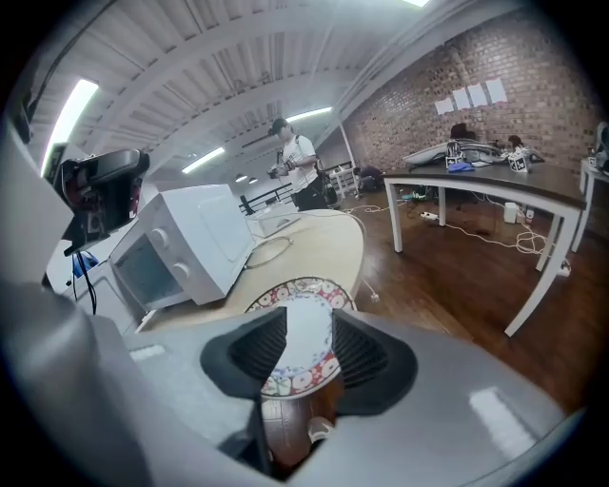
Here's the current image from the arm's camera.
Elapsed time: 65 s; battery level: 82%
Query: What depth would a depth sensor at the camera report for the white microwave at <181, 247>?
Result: 0.21 metres.
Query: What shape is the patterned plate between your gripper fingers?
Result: Round
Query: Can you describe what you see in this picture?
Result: My gripper is at a patterned plate near a white microwave on a pale table, with a person standing beyond it and a dark-topped table by a brick wall on the right.
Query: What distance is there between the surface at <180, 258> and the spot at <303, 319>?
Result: 0.25 metres.
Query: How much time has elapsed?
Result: The elapsed time is 65 s.
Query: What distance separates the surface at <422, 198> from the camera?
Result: 1.87 metres.
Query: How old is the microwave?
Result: Can't tell from the photo
